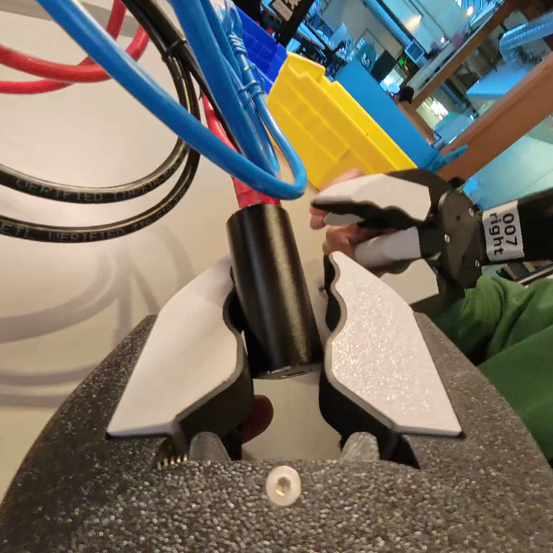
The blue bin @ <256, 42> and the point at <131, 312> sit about 805 mm from each other.
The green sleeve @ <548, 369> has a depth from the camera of 275 mm.
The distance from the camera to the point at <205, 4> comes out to 93 mm.
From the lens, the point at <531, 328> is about 330 mm away.
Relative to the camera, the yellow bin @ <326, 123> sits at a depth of 415 mm.
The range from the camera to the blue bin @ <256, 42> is 728 mm.
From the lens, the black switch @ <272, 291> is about 86 mm away.
